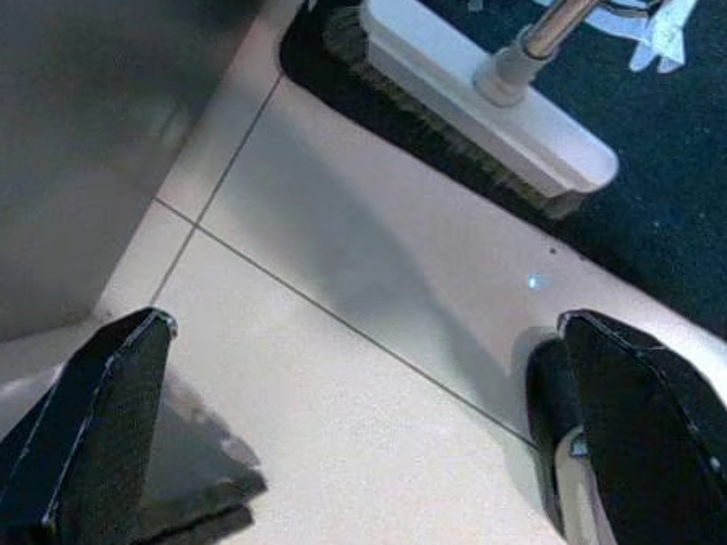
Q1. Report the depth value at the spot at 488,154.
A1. It's 482 millimetres away.

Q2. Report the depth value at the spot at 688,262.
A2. It's 609 millimetres away.

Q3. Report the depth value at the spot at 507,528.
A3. It's 654 millimetres away.

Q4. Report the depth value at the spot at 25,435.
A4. It's 75 millimetres away.

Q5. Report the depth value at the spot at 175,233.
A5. It's 698 millimetres away.

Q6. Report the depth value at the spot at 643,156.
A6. It's 608 millimetres away.

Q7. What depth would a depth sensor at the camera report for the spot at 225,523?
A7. Close to 651 millimetres.

